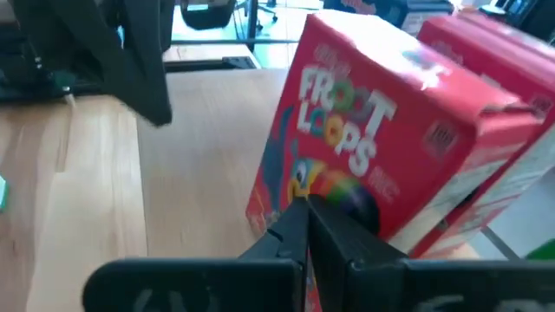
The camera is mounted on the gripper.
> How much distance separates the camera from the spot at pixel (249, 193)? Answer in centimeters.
19.3 centimeters
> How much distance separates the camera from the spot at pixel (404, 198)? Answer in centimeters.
7.9 centimeters
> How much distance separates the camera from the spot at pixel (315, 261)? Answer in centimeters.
8.9 centimeters
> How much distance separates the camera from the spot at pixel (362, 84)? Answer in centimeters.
8.4 centimeters
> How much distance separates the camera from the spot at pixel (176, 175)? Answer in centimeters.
19.6 centimeters
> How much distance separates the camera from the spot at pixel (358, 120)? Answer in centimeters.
8.7 centimeters
